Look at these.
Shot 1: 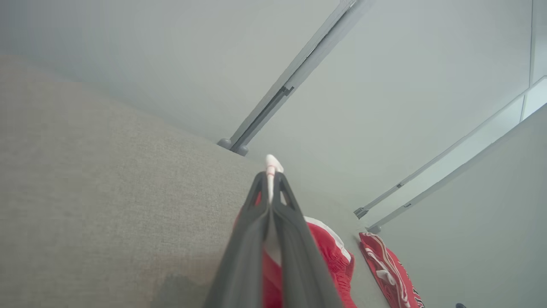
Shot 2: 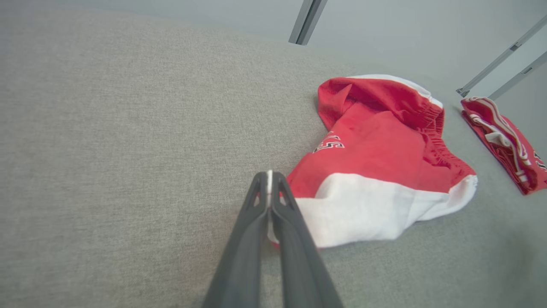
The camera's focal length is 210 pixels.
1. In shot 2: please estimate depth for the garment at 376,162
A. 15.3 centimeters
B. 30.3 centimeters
A.
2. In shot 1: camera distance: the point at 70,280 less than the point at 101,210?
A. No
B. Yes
B.
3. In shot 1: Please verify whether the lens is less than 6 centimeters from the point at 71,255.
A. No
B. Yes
A.
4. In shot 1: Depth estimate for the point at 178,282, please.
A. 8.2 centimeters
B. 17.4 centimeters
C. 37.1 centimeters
B.
